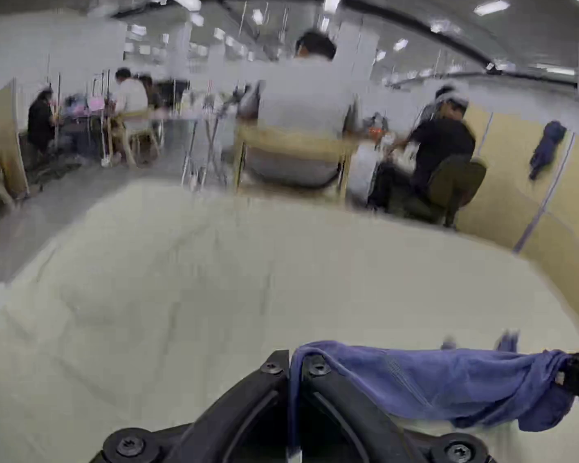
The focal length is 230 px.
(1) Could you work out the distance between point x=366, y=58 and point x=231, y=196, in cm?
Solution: 622.9
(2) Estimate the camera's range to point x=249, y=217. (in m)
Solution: 0.649
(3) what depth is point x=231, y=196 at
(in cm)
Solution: 75.4
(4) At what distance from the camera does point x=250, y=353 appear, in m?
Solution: 0.308
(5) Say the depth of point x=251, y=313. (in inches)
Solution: 14.7
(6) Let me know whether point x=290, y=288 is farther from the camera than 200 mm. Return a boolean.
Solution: True
